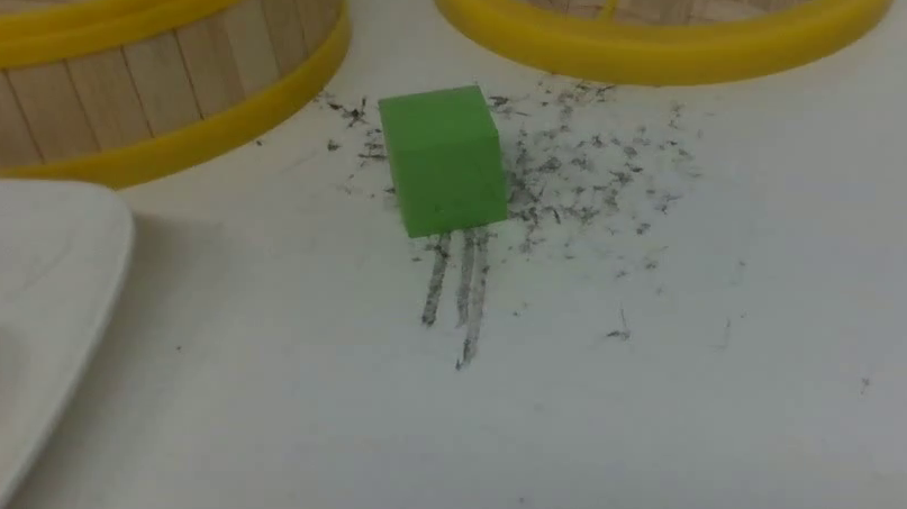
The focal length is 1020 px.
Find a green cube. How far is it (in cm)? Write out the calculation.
Pixel: (442, 136)
Opposite edges: (433, 91), (457, 229)
Size in the image = sqrt((457 - 433)^2 + (229 - 91)^2) = 140 px
Physical size: about 4.5 cm
Depth = focal length * physical size / size in the image = 1020 * 4.5 / 140 = 32.8 cm
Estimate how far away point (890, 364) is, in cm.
29.2
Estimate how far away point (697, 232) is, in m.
0.338
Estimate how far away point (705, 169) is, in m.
0.364
